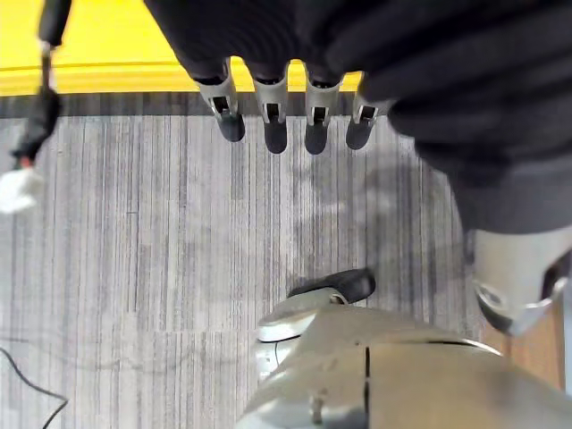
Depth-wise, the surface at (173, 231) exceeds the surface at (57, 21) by 44 cm.
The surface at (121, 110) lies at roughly 63 cm from the camera.
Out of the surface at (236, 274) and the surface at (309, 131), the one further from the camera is the surface at (236, 274).
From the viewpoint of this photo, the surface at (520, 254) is 7 cm away.
